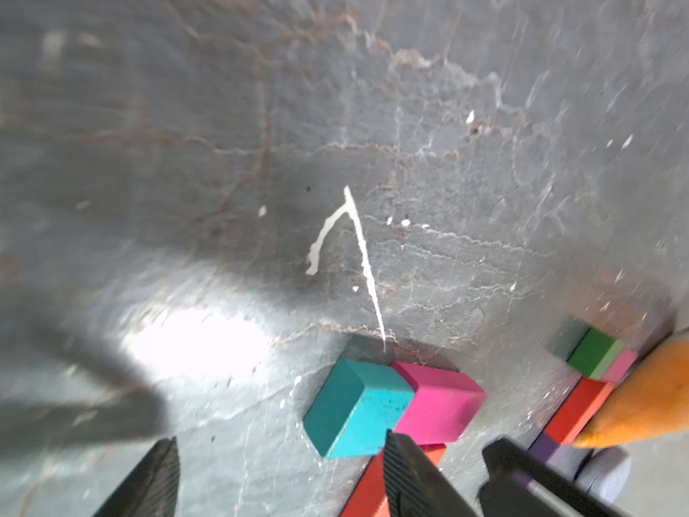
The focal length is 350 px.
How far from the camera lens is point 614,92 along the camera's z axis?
0.507 feet

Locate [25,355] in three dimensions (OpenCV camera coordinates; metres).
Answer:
(-0.066, 0.019, 0.061)

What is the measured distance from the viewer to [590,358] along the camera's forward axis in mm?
269

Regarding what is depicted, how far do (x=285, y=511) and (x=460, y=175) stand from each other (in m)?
0.142

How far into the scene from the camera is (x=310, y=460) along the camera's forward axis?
0.140 m

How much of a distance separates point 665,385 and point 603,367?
6.43 inches

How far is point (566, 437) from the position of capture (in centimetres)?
31.8

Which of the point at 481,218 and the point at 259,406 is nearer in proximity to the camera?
the point at 259,406

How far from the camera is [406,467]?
0.278 ft

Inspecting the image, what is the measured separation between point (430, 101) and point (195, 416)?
105mm

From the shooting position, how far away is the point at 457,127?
0.110 m

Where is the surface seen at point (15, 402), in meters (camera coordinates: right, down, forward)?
(-0.071, 0.029, 0.063)

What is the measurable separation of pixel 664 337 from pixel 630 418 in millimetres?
110

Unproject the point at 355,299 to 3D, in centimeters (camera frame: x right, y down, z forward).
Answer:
(0.3, 1.3, 11.5)

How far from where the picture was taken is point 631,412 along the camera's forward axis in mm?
385

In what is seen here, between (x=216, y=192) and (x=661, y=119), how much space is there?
21.1 cm

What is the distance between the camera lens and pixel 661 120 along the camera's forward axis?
190 mm

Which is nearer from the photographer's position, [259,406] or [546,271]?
[259,406]

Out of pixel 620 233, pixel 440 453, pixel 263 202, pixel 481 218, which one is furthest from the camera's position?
pixel 620 233

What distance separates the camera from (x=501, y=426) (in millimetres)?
260

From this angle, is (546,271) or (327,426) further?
(546,271)

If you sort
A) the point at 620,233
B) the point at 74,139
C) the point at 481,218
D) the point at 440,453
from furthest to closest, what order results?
the point at 620,233 > the point at 440,453 > the point at 481,218 > the point at 74,139

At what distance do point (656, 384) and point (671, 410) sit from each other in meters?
0.022
